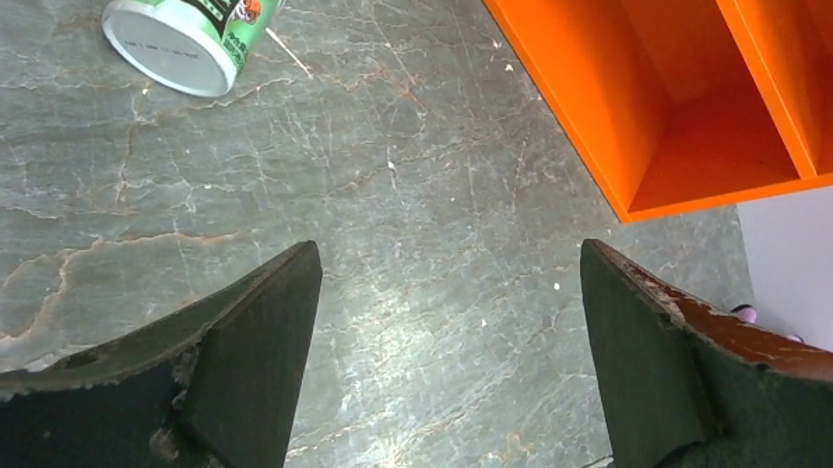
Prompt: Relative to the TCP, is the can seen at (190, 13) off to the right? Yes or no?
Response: No.

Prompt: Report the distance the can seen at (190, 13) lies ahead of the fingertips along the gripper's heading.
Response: About 134 millimetres.

